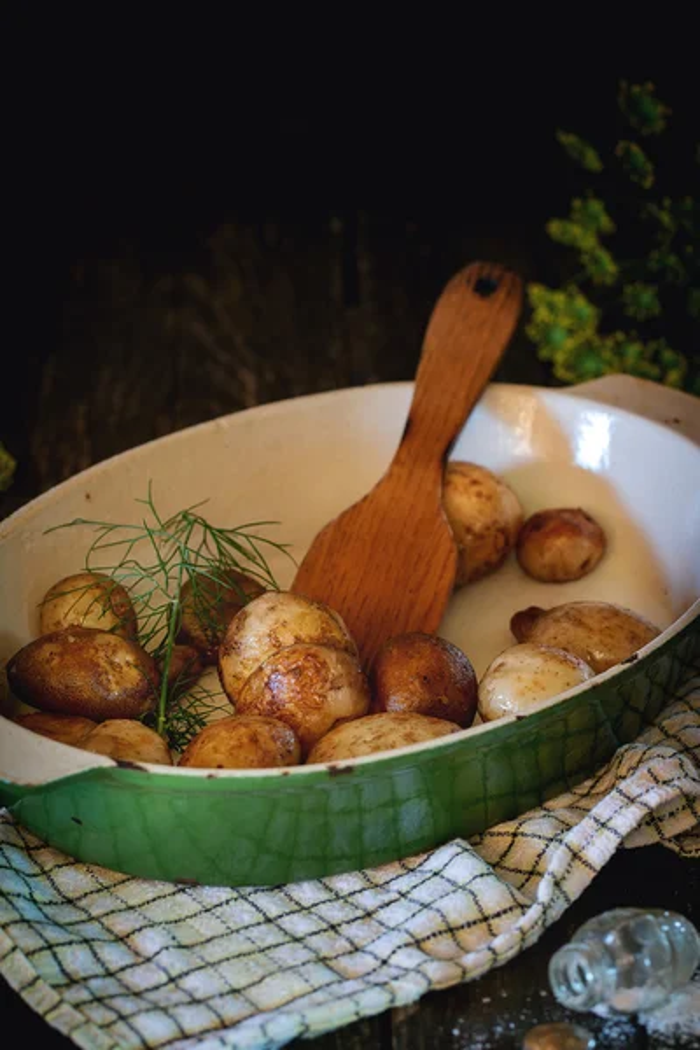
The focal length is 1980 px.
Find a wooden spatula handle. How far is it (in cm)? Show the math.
Location: (459, 357)
Edges: (413, 468), (496, 265)
Apparent size = sqrt((496 - 413)^2 + (468 - 265)^2) = 219 px
Physical size: about 10.3 cm
Distance from the camera = focal length * physical size / apparent size = 1980 * 10.3 / 219 = 93.1 cm
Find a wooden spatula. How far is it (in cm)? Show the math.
Location: (405, 504)
Edges: (363, 665), (492, 263)
Apparent size = sqrt((492 - 363)^2 + (665 - 263)^2) = 422 px
Physical size: about 19.0 cm
Distance from the camera = focal length * physical size / apparent size = 1980 * 19.0 / 422 = 89.1 cm
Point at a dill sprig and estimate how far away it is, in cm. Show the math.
Location: (163, 581)
Edges: (149, 483), (181, 746)
Apparent size = sqrt((181 - 149)^2 + (746 - 483)^2) = 265 px
Physical size: about 11.7 cm
Distance from the camera = focal length * physical size / apparent size = 1980 * 11.7 / 265 = 87.4 cm
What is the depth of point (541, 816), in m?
0.757
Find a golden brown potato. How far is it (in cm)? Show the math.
Location: (378, 735)
Edges: (312, 749), (455, 723)
Apparent size = sqrt((455 - 312)^2 + (749 - 723)^2) = 145 px
Physical size: about 5.5 cm
Distance from the camera = focal length * physical size / apparent size = 1980 * 5.5 / 145 = 75.1 cm
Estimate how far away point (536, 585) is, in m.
0.905
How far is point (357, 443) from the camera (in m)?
0.950
